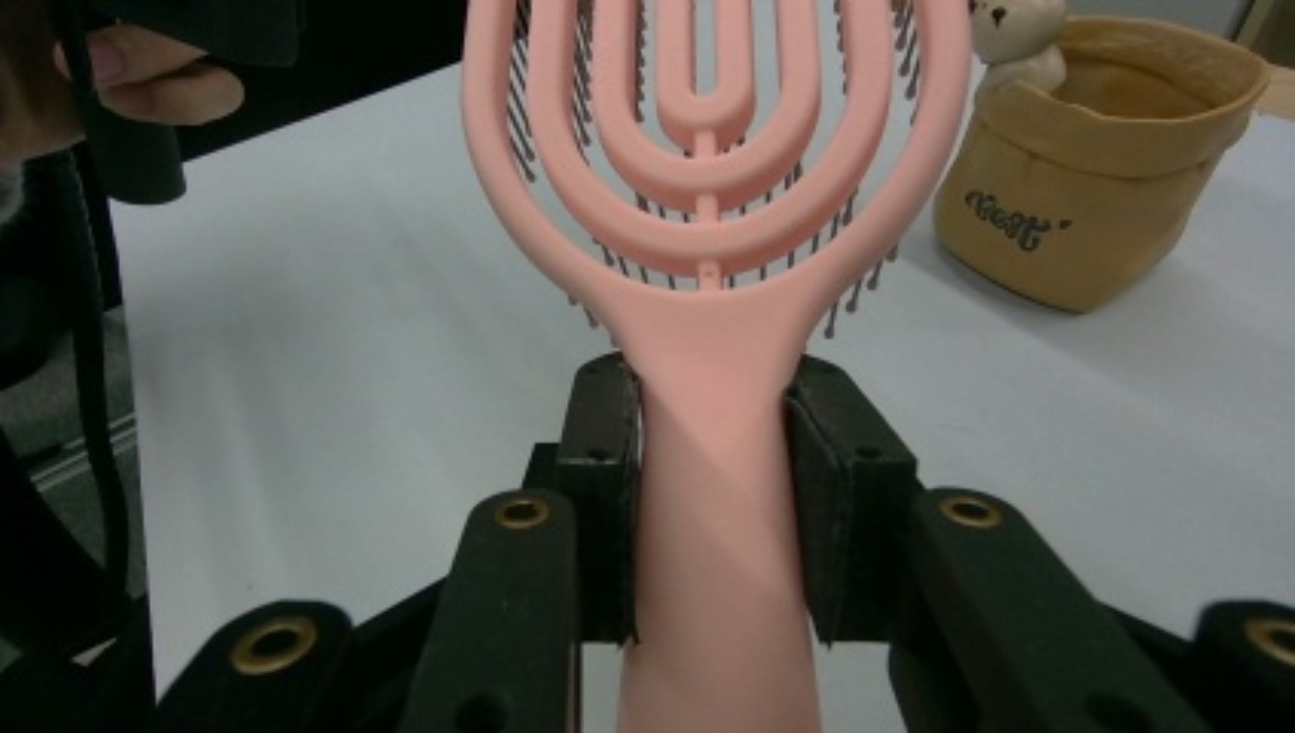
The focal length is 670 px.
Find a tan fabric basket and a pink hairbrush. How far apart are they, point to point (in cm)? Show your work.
Tan fabric basket: pixel (1085, 160), depth: about 20.5 cm
Pink hairbrush: pixel (713, 664), depth: about 7.7 cm
Gap across the image: about 16.2 cm
Depth gap = 20.5 - 7.7 = 12.8 cm
Distance = sqrt(gap across the image^2 + depth gap^2) = sqrt(16.2^2 + 12.8^2) = 20.6 cm
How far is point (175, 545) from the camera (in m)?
0.232
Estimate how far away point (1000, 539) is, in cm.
6.4
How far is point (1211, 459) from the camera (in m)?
0.199
